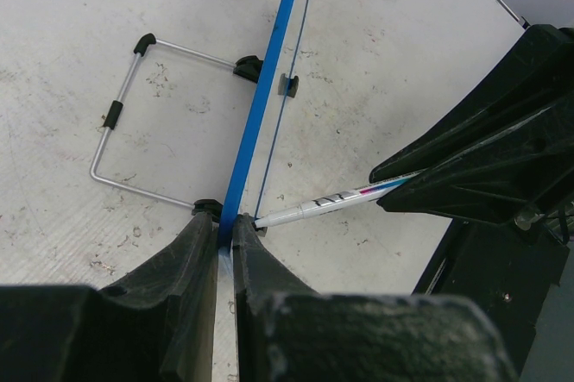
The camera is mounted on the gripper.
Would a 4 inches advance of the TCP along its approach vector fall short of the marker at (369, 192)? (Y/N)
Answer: N
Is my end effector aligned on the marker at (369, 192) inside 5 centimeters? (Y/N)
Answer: N
